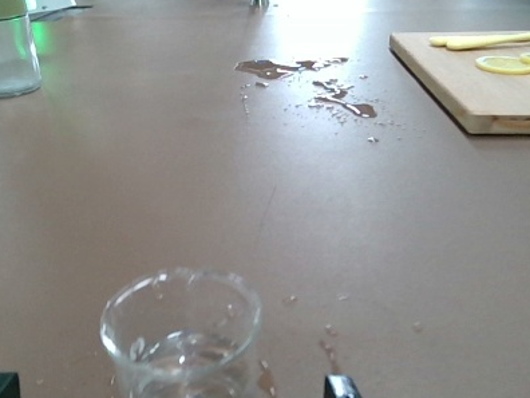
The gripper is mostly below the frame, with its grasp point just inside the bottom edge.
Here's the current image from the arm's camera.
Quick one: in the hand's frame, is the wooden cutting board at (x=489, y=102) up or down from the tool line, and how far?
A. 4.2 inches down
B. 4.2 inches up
B
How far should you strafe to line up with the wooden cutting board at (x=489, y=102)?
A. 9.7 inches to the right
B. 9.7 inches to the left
A
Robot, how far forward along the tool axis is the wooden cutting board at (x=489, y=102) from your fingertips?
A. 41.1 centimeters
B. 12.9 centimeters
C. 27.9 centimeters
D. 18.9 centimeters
C
